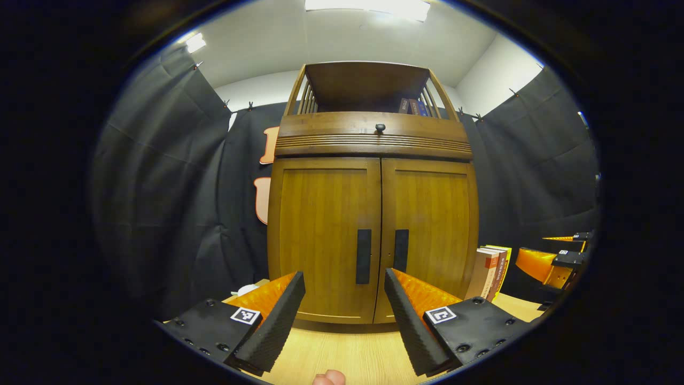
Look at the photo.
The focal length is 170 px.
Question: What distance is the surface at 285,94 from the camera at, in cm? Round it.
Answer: approx. 167 cm

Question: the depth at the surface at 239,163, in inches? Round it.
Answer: approx. 41 in

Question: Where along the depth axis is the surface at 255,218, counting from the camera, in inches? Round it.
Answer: approx. 39 in

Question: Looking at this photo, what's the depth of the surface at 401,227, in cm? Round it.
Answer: approx. 39 cm

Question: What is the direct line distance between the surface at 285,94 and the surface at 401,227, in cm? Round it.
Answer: approx. 212 cm

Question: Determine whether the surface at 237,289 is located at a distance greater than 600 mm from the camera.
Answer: yes

